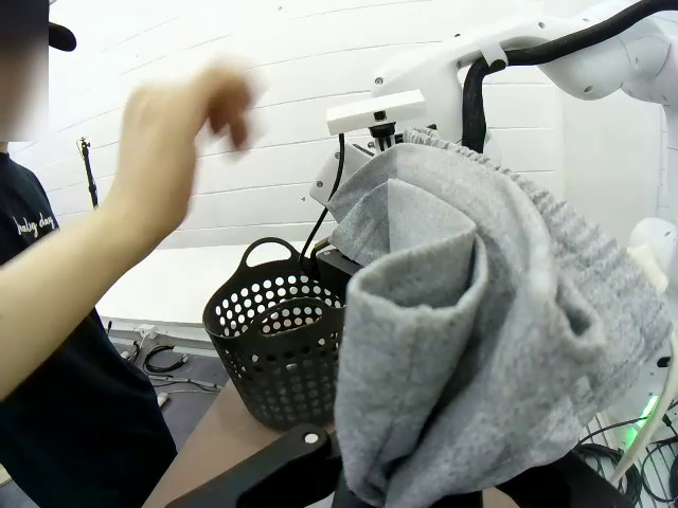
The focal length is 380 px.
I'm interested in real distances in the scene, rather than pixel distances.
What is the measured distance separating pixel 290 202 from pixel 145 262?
73.9 centimetres

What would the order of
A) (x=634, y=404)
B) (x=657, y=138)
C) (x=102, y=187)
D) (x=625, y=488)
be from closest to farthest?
(x=625, y=488) → (x=634, y=404) → (x=657, y=138) → (x=102, y=187)

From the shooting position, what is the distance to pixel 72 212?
6.864 feet

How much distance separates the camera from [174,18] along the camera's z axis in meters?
1.547

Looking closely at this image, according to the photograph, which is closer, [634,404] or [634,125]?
[634,404]

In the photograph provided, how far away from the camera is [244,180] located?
1.800 m

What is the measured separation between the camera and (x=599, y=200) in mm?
1455

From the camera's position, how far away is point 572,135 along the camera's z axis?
1.404m

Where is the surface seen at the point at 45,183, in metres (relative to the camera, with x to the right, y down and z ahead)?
(-2.018, -0.523, 2.048)

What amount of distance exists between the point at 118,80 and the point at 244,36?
0.787 meters

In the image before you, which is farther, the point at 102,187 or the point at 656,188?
the point at 102,187

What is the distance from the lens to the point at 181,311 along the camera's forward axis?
3.163ft

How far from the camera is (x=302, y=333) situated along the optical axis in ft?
1.561

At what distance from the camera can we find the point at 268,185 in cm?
178.4

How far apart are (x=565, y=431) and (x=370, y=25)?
179.3cm

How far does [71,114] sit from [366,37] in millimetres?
1790

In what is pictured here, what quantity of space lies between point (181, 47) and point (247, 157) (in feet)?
2.281

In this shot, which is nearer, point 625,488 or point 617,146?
point 625,488

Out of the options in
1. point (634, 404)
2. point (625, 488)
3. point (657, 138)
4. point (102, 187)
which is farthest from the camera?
point (102, 187)

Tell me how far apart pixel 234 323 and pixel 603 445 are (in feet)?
2.363

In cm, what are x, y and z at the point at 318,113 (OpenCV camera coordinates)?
(-9.0, -66.4, 165.3)

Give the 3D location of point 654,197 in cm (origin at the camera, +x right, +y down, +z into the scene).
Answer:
(147.9, -29.1, 133.4)

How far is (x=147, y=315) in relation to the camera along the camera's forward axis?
96.1 centimetres
